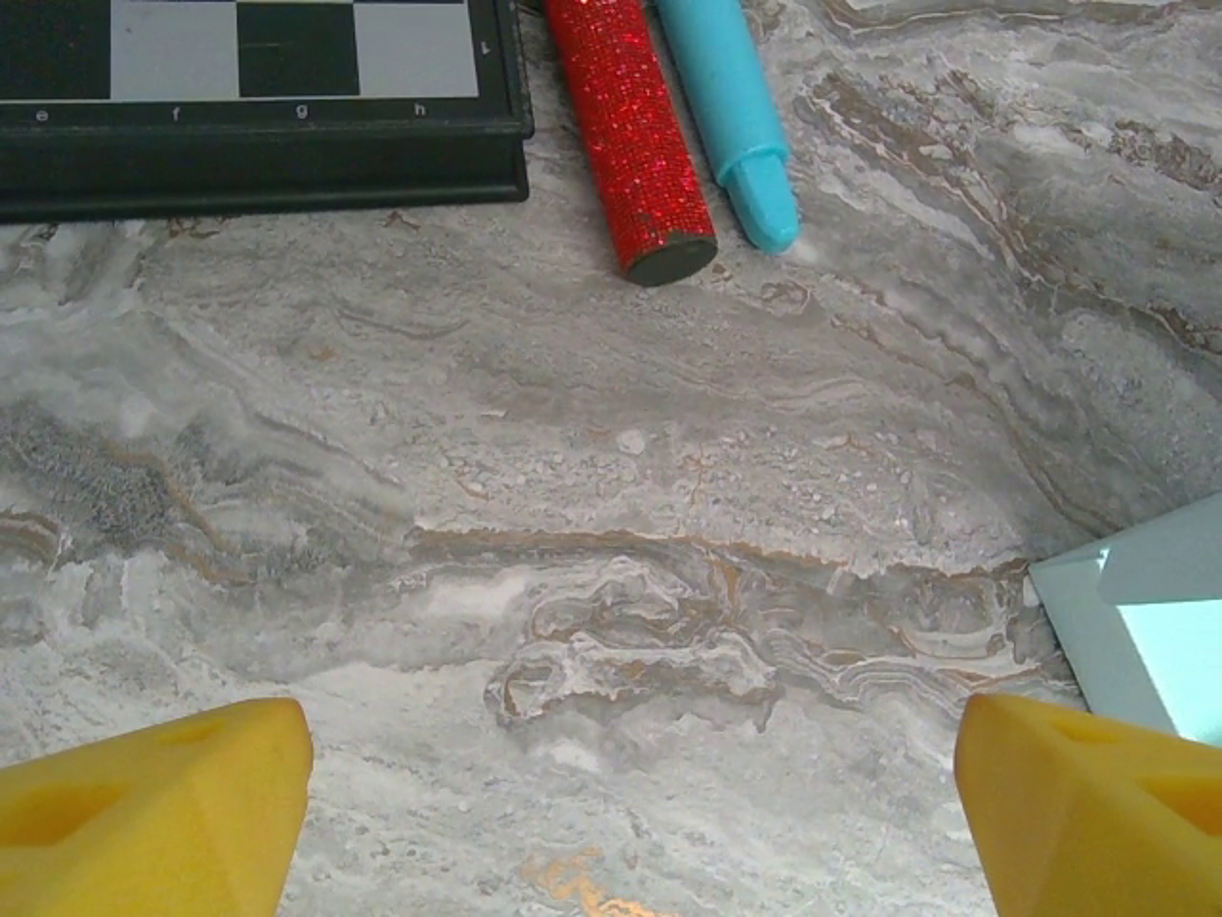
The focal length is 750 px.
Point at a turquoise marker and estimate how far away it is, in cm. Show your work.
Position in the image: (736, 125)
Edge pixels: (698, 133), (776, 107)
Size in the image = √((776 − 698)² + (133 − 107)²) = 82 px
Physical size ≈ 3.3 cm
Distance from the camera = focal length × physical size / size in the image = 750 × 3.3 / 82 = 30.2 cm
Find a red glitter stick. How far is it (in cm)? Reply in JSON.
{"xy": [631, 134], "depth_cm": 28.4}
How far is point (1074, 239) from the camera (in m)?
0.353
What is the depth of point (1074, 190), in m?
0.360
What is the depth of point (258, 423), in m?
0.269
